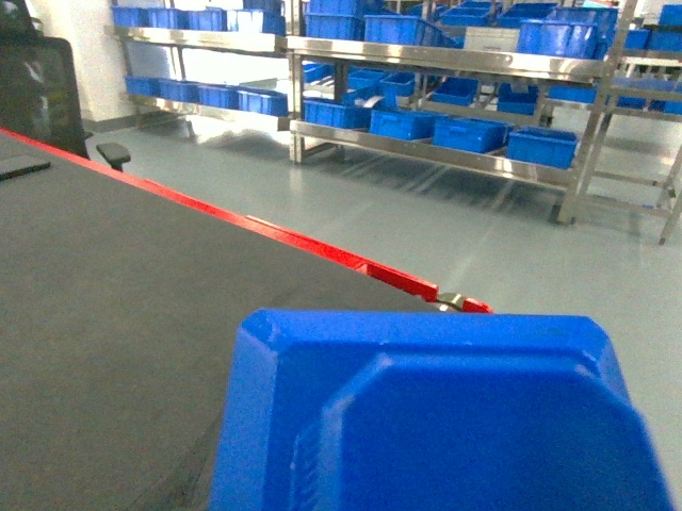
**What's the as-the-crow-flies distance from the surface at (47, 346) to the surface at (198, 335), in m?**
0.137 m

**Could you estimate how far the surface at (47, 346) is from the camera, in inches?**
15.8 in

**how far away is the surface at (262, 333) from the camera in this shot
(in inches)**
3.3 in

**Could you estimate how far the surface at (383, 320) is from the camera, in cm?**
8.7 cm

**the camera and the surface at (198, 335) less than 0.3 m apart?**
No

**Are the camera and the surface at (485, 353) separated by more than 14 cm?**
No

